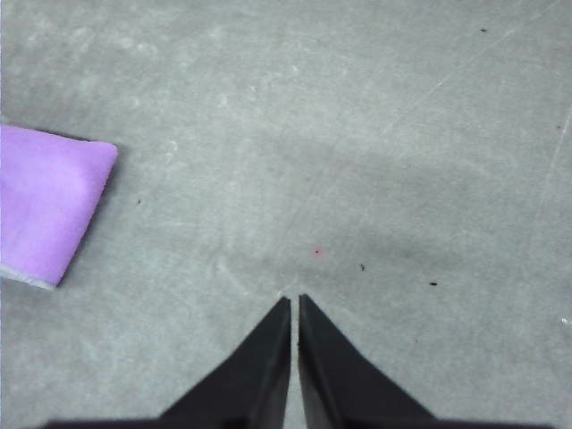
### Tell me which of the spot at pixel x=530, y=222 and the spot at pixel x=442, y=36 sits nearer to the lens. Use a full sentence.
Of the spot at pixel x=442, y=36 and the spot at pixel x=530, y=222, the one nearer the lens is the spot at pixel x=530, y=222.

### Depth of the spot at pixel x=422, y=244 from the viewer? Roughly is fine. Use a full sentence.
From where the picture was taken, the spot at pixel x=422, y=244 is about 314 mm away.

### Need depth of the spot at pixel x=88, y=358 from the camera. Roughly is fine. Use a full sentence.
The spot at pixel x=88, y=358 has a depth from the camera of 306 mm.

